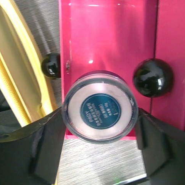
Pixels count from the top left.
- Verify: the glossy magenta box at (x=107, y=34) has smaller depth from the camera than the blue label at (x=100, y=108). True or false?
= false
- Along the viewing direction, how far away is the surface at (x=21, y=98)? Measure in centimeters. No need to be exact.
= 16
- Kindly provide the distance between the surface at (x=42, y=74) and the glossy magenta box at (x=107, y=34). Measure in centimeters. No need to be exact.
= 10
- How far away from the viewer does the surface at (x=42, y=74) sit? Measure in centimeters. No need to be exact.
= 18
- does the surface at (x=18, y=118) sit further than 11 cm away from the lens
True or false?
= true
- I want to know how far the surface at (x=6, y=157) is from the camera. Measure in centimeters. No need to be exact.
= 6
